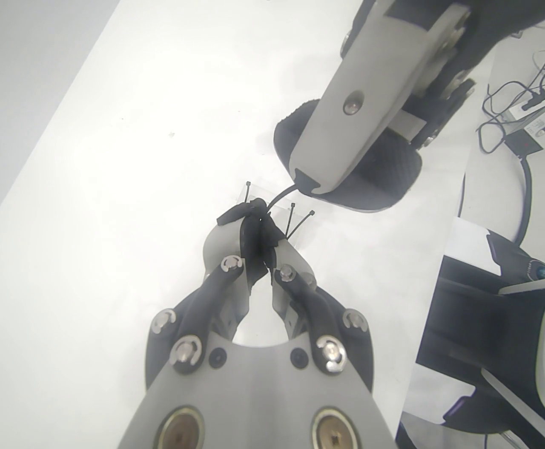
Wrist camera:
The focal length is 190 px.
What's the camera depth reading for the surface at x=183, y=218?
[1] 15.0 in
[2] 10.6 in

[2] 10.6 in

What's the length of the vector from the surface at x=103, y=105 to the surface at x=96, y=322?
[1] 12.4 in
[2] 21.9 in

[1] 12.4 in

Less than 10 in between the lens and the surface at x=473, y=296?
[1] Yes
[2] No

[2] No

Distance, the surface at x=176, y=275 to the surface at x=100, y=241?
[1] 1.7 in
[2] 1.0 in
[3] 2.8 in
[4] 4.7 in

[4] 4.7 in

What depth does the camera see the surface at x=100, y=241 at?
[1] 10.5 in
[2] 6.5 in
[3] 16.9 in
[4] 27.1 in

[1] 10.5 in

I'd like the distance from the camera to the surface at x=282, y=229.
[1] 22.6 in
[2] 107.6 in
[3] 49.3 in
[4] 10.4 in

[4] 10.4 in

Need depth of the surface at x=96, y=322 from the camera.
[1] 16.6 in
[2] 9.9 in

[2] 9.9 in

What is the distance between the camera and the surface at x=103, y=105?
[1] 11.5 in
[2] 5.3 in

[1] 11.5 in

